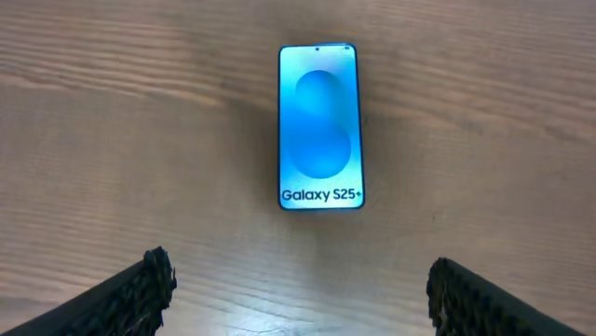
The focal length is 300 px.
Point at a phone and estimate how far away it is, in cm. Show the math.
Location: (319, 132)
Endpoints: (318, 45), (321, 208)
Size in pixels = √((321 − 318)² + (208 − 45)²) = 163 px
Real size ≈ 15.3 cm
Distance from the camera = focal length × real size / size in pixels = 300 × 15.3 / 163 = 28.2 cm
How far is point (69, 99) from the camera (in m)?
0.288
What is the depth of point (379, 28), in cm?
30.0
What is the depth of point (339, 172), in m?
0.263
